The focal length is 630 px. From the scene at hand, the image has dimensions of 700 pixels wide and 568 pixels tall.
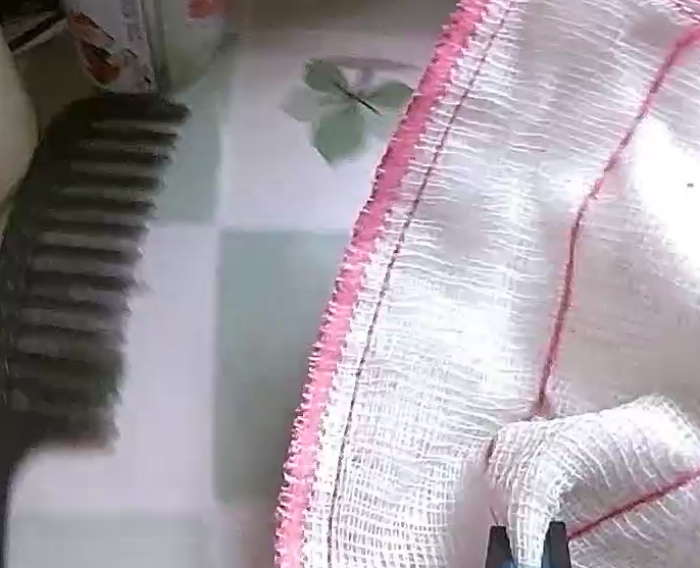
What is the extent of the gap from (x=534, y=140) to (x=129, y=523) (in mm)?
160

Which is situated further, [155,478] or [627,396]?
[155,478]

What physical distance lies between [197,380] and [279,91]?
11.7 centimetres

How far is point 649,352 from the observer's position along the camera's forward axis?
111mm

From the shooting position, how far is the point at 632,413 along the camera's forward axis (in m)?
0.106

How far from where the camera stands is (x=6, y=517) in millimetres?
177

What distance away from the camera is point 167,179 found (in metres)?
0.225

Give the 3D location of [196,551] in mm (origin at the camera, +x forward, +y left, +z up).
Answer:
(179, 52, -79)

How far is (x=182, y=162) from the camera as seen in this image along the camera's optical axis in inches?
8.99

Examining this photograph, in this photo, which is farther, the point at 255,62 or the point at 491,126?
the point at 255,62

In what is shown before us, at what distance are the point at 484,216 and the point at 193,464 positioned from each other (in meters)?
0.122

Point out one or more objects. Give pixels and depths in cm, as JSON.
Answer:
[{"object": "white gauze cloth", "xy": [632, 295], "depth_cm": 11.5}, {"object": "patterned table", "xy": [172, 539], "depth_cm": 18.0}, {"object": "black comb", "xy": [60, 336], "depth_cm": 20.1}]

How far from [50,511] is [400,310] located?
0.140m

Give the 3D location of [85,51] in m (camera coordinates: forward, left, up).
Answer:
(0.210, 0.104, 0.088)

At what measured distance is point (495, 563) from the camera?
0.301 feet

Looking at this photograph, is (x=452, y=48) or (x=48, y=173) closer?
(x=452, y=48)

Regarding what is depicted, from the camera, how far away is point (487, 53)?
128mm

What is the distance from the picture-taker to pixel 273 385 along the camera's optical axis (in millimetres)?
201
